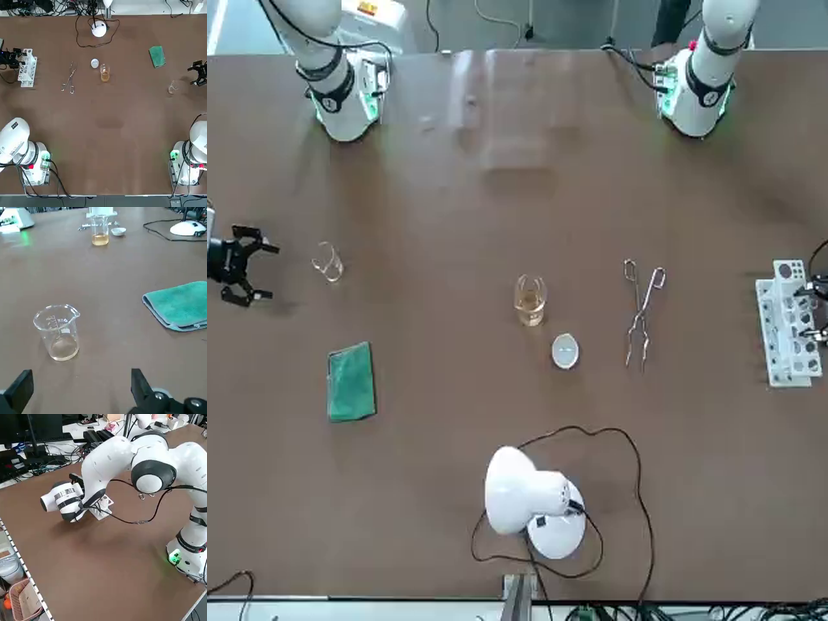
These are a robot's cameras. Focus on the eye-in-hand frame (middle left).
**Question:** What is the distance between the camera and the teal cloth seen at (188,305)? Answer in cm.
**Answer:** 33 cm

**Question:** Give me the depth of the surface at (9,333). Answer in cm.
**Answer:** 31 cm

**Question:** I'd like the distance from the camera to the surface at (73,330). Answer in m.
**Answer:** 0.25 m

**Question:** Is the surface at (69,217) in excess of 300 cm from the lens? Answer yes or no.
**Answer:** no

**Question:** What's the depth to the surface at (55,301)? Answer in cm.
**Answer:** 39 cm

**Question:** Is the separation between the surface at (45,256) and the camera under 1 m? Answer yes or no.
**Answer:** yes

